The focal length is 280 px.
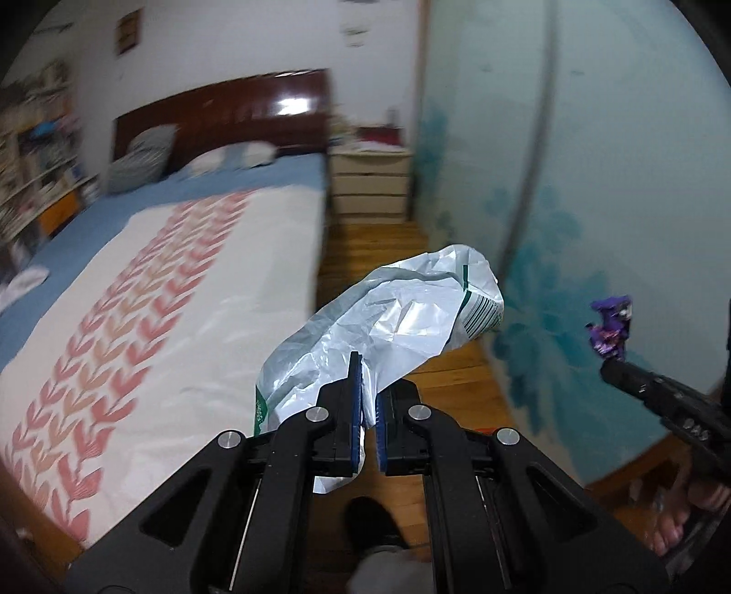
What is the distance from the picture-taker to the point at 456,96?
1050 mm

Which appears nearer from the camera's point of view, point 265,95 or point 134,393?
point 134,393

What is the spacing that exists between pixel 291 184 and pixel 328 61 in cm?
122.4

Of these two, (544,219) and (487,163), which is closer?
(544,219)

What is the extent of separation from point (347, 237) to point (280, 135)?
863mm

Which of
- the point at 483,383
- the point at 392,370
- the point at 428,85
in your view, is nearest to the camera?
the point at 392,370

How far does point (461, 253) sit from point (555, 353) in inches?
27.39

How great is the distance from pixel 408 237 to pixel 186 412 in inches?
66.98

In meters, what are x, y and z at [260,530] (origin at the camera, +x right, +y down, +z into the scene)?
(-0.020, 0.044, 0.037)

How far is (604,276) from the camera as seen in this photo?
451 millimetres

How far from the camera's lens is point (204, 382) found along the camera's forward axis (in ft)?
1.158

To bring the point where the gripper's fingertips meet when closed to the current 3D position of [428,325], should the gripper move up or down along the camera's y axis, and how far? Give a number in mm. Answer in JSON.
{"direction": "up", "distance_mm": 23}

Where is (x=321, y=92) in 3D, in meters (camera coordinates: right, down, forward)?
(-0.285, -1.396, 1.547)

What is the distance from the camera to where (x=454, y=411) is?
2.881ft

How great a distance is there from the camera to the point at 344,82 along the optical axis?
1588 mm

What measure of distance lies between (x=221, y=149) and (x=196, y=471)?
2020 mm

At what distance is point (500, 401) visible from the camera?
89.6 cm

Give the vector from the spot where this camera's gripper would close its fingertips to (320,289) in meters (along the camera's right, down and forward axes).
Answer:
(-0.204, -0.070, 1.218)

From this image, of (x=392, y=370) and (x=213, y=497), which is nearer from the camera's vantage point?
(x=213, y=497)

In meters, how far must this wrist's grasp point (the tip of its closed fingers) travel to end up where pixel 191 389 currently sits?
0.338

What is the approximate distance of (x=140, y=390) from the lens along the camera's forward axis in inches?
12.63

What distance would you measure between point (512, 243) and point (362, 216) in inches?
48.84

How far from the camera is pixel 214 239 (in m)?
0.721

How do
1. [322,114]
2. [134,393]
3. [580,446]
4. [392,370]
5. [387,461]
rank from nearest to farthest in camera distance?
1. [387,461]
2. [392,370]
3. [134,393]
4. [580,446]
5. [322,114]

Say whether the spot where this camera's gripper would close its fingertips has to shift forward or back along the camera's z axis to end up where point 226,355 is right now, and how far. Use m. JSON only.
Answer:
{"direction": "forward", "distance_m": 0.272}

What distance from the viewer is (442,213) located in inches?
55.83

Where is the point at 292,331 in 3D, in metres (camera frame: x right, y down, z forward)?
(-0.120, 0.058, 0.465)
